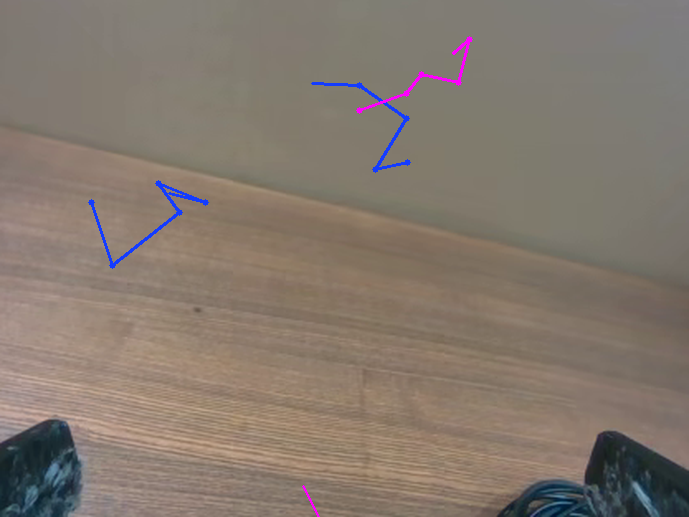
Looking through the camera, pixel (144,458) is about 279 mm away.
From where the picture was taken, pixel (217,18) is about 535 mm away.
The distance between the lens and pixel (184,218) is 507 mm.
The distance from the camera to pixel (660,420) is 435 mm.
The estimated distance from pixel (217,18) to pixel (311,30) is 95 mm.
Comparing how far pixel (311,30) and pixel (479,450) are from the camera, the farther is pixel (311,30).
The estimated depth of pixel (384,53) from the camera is 558 mm.
